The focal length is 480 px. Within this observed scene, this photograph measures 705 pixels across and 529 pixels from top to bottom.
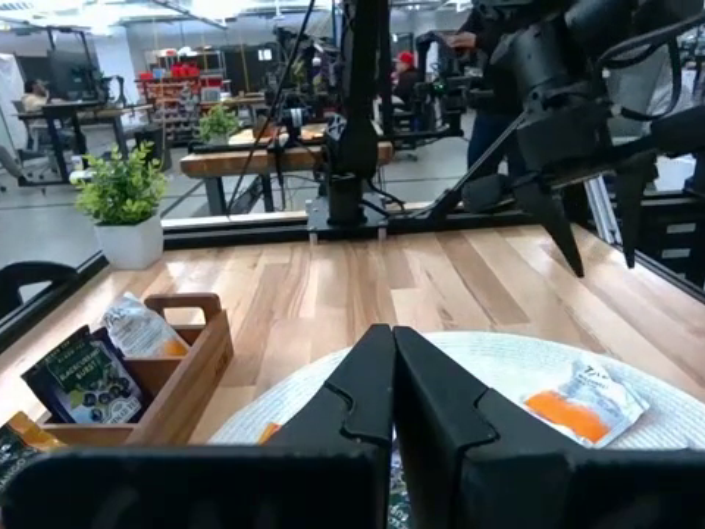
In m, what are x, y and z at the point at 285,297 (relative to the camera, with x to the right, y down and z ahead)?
(-0.081, 0.040, 0.581)

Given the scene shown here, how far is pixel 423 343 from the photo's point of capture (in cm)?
9.5

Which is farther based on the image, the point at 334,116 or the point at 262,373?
the point at 334,116

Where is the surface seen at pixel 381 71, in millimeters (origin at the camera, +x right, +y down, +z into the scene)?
(41, -274, 675)

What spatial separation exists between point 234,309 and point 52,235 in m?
3.55

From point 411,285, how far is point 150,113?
13.657ft

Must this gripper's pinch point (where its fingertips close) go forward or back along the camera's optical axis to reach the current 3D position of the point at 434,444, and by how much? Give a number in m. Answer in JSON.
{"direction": "back", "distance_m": 0.038}

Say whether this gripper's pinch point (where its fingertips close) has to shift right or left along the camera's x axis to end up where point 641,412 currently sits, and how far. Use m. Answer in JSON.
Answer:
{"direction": "right", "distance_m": 0.191}

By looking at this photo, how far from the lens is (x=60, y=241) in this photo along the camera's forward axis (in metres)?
3.33

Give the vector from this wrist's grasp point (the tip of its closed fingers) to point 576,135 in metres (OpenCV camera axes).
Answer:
(0.155, -0.115, 0.241)

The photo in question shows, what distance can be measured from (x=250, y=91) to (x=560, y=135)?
4.15m

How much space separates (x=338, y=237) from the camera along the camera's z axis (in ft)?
2.46

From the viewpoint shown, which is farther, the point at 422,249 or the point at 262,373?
the point at 422,249

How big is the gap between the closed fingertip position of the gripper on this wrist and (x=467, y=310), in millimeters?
426

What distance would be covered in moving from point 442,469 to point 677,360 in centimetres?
43.4

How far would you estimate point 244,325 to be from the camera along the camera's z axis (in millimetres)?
522

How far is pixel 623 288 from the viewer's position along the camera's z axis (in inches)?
21.27

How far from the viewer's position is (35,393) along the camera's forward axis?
12.00 inches

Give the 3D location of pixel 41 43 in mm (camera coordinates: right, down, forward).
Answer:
(-2650, -1887, 4052)

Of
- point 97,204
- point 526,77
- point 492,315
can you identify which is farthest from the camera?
point 97,204

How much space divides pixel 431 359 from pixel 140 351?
14.63 inches

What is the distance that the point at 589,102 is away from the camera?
34.9cm

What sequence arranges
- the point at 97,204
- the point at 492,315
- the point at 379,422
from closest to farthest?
1. the point at 379,422
2. the point at 492,315
3. the point at 97,204

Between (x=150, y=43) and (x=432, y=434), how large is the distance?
484.2cm

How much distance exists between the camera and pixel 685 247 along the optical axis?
70.6cm

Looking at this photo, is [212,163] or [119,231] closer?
[119,231]

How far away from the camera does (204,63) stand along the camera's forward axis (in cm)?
408.1
